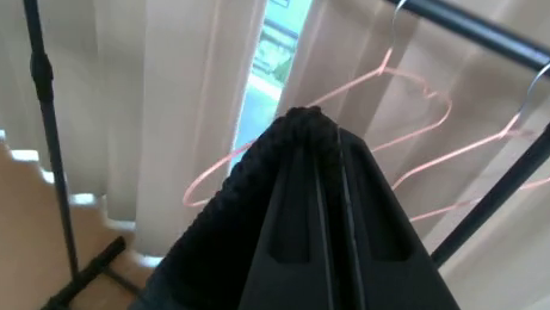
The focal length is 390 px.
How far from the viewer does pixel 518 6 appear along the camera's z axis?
19.92 inches

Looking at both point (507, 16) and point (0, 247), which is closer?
point (507, 16)

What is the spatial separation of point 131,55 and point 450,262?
2.798ft

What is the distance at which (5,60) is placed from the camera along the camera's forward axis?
1229mm

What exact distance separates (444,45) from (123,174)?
3.290 feet

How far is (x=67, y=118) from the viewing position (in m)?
1.20

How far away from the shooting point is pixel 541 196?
2.042ft

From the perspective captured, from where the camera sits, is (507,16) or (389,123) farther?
(389,123)

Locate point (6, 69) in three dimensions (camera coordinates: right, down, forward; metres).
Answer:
(-0.846, -0.269, 1.256)

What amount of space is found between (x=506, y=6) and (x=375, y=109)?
0.755 ft

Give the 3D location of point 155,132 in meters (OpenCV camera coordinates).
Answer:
(-0.293, -0.054, 0.974)

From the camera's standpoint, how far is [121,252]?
1.38 metres

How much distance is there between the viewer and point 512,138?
1.784ft

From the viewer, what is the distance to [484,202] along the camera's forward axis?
0.41 meters

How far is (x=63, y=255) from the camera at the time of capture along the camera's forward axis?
1324 millimetres

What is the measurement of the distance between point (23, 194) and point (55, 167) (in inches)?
27.64

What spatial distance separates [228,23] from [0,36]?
2.772ft

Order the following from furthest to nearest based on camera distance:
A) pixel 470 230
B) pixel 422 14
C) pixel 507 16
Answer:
pixel 507 16, pixel 470 230, pixel 422 14

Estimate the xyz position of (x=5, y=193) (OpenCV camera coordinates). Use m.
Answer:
(-0.973, 0.141, 1.435)

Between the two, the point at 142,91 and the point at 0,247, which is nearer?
the point at 142,91

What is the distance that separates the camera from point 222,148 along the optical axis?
88.3cm

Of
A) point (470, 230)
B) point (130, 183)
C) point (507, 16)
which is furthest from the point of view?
point (130, 183)

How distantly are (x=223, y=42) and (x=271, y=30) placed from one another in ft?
0.35
